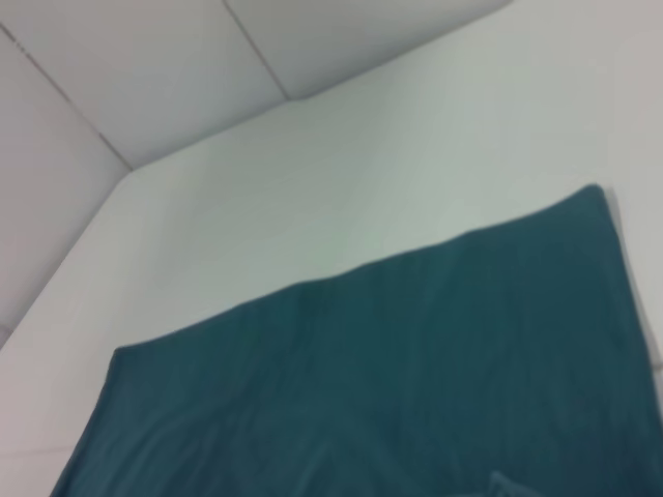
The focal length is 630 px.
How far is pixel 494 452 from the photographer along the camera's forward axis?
1.246 ft

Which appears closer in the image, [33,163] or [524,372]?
[524,372]

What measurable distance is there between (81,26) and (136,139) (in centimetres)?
22.2

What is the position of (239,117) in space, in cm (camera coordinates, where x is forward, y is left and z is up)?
(106.4, 16.5, 22.6)

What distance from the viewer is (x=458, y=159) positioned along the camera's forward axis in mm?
630

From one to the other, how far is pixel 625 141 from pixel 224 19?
24.87 inches

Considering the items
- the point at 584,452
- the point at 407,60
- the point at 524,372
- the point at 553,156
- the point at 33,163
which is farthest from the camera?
the point at 33,163

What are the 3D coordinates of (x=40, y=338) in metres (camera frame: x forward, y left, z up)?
(0.890, 0.416, -0.123)

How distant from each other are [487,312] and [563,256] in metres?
0.069

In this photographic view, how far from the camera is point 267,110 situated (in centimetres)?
103.7

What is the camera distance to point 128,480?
1.810 ft

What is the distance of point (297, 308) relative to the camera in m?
0.598

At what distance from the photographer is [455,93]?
2.397 feet

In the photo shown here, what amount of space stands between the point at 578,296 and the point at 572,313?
14mm

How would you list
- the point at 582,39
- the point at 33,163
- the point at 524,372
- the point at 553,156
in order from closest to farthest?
the point at 524,372 < the point at 553,156 < the point at 582,39 < the point at 33,163

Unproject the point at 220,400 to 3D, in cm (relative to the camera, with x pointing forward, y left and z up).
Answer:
(56.3, 10.5, -13.4)

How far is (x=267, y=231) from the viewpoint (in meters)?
0.745

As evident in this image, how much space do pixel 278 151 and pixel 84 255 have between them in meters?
0.385

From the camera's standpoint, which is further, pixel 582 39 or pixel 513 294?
pixel 582 39

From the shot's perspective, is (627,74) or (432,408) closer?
(432,408)

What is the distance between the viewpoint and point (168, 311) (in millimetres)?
739

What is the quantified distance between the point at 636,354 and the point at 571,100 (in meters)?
0.302

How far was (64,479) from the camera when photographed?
0.596m
